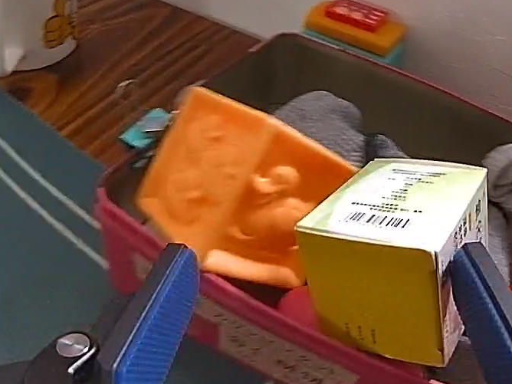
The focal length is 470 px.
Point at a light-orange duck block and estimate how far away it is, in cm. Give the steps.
Pixel: (240, 185)
Opposite edges: (203, 270), (275, 118)
Size in pixels = sqrt((275 - 203)^2 + (270 - 118)^2) = 168 px
Actual size ≈ 5.4 cm
Distance from the camera = focal length * actual size / size in pixels = 470 * 5.4 / 168 = 15.1 cm
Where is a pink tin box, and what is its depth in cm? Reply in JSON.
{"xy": [240, 335], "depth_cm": 15.5}
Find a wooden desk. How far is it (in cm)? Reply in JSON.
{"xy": [134, 46], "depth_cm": 35.0}
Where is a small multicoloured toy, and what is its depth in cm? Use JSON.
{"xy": [356, 24], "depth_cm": 31.2}
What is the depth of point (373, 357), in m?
0.132
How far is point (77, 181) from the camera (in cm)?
23.2
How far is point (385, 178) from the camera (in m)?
0.145
